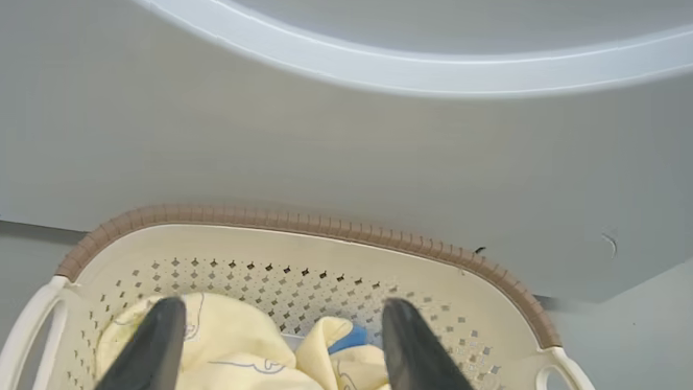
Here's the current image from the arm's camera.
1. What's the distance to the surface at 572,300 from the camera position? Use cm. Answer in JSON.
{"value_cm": 51.5}
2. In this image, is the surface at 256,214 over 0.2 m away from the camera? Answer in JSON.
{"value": true}
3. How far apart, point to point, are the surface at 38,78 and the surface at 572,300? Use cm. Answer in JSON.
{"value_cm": 48.6}
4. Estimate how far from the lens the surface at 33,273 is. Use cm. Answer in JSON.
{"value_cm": 37.3}
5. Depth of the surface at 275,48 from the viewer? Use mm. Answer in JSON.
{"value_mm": 244}
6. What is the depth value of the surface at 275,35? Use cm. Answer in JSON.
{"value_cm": 24.4}
